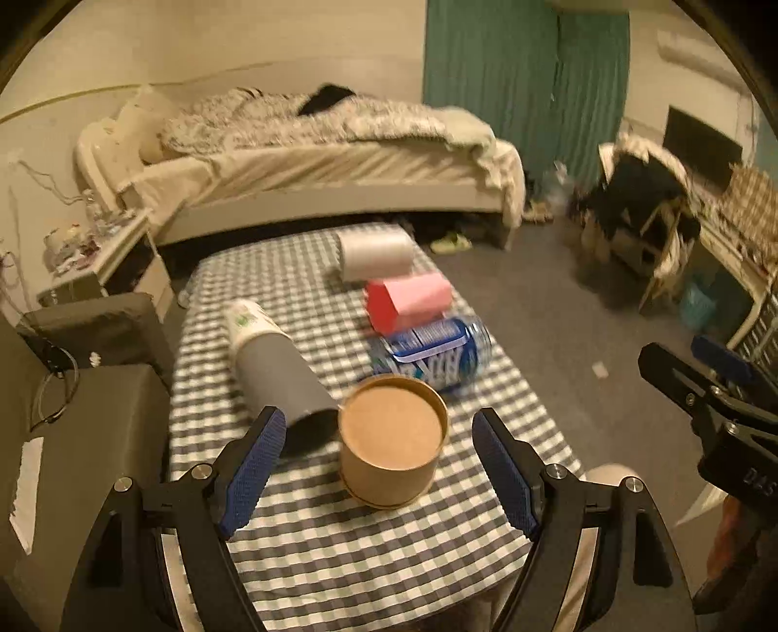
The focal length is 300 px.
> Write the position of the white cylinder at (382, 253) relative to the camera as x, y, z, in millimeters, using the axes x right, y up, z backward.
(6, 109, -400)
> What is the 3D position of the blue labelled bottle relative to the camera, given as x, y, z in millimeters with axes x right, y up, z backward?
(59, -17, -265)
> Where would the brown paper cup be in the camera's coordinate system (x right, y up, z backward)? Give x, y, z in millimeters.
(3, -110, -192)
